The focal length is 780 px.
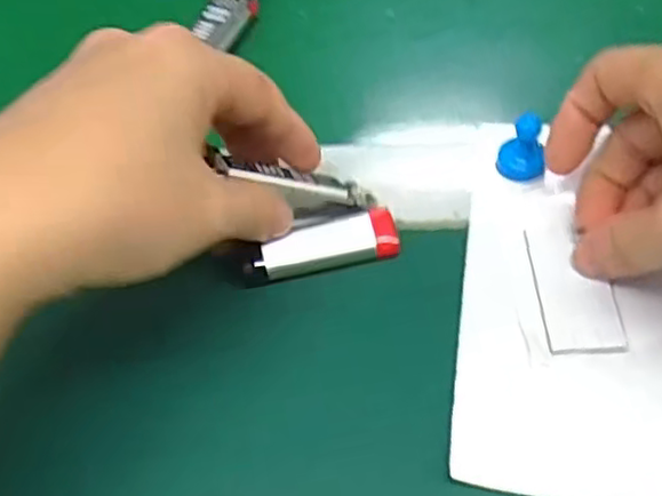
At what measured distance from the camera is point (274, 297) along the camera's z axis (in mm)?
274

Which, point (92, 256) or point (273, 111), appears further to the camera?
point (273, 111)

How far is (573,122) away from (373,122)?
0.695 metres

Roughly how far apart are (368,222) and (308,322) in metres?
0.042

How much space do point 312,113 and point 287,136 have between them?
2.267 ft

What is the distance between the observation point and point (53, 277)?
0.177m

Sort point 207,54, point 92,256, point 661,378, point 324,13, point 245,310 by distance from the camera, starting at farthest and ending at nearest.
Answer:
point 324,13 > point 245,310 > point 661,378 > point 207,54 > point 92,256

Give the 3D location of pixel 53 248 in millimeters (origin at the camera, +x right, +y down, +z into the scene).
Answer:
(-63, 0, 176)

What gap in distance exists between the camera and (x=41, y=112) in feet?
0.637

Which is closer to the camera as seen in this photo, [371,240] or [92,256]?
[92,256]

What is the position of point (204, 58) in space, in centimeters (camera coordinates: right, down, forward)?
(-3.6, -5.4, 21.9)

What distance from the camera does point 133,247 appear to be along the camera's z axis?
19.1 centimetres

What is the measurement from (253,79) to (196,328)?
0.281 ft

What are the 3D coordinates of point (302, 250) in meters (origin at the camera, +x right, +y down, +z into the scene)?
(-0.010, 0.001, 0.269)

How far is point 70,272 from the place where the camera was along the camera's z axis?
18.0 cm

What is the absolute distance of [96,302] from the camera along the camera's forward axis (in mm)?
246

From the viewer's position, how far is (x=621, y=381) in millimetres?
246

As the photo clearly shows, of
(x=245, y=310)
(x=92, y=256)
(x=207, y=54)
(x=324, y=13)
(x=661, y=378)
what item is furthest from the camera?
(x=324, y=13)

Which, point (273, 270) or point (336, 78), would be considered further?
point (336, 78)

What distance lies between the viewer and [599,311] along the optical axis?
10.18 inches

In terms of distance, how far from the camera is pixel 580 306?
10.23 inches

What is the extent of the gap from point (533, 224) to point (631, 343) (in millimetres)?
53

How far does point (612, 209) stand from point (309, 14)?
67.8cm
